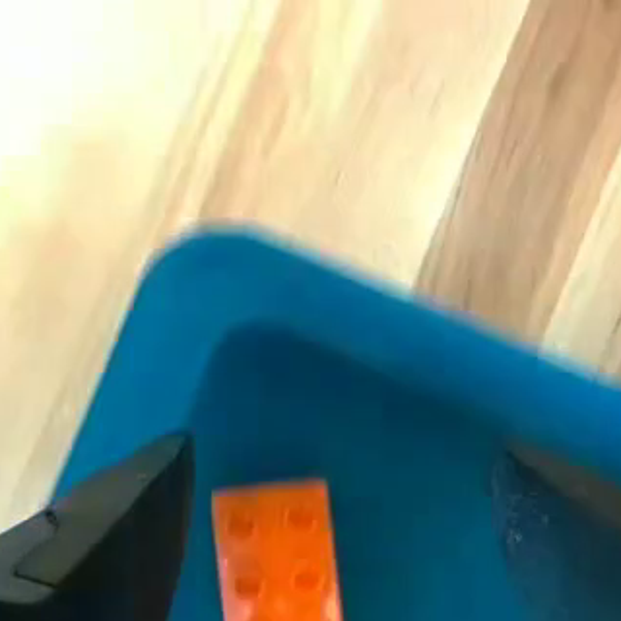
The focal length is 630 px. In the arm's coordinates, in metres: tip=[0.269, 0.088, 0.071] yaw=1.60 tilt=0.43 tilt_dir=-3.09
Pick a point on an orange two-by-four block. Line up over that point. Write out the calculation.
Orange two-by-four block: at (270, 517)
Where the gripper would land: (329, 440)
Offset right in the image ≈ -0.017 m
Offset up in the image ≈ -0.019 m
Image right, in the arm's axes = (cos(yaw), sin(yaw)) = (cos(1.60), sin(1.60)) = (-0.029, 1.000)
Image up, in the arm's axes = (-sin(yaw), cos(yaw)) = (-1.000, -0.029)
Move = offset right · image right + offset up · image up = -0.017 · (-0.029, 1.000) + (-0.019) · (-1.000, -0.029) = (0.019, -0.016) m
Goal = tip + move = (0.269, 0.088) + (0.019, -0.016) = (0.288, 0.072) m
Distance to move = √(0.019² + (-0.016)²) = 0.025 m
Already lined up (within 0.02 m)? 0.025 ≥ 0.02, so no
